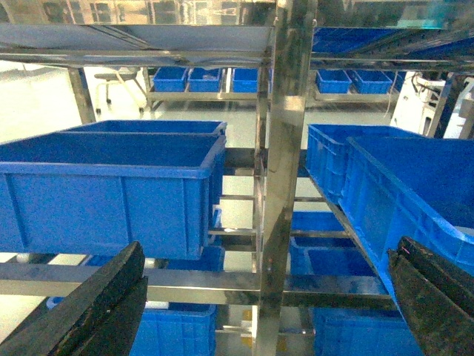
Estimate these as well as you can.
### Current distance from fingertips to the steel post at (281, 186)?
28.5 cm

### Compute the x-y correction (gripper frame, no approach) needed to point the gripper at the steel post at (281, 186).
4.0 cm to the right, then 12.6 cm down

